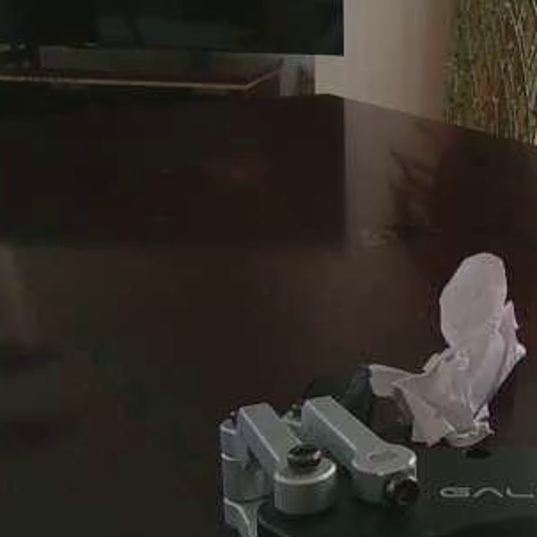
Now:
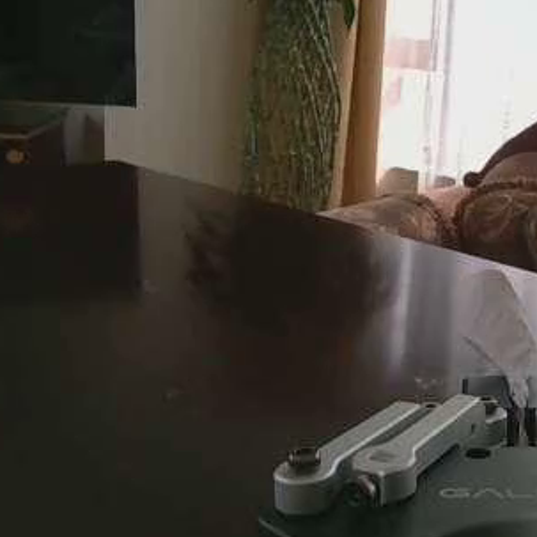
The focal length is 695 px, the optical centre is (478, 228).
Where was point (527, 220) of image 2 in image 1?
out of view
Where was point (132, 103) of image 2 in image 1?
[339, 52]
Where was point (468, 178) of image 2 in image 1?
out of view
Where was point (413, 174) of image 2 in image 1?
out of view
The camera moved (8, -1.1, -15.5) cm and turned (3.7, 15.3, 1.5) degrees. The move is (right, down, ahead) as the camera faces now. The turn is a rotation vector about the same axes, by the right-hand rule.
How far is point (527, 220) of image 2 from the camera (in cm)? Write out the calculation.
Match in image 1: out of view, so can't triangulate
Depth by eye ≈ 157.5 cm
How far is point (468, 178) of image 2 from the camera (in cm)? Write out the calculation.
Match in image 1: out of view, so can't triangulate
Depth by eye ≈ 201.5 cm
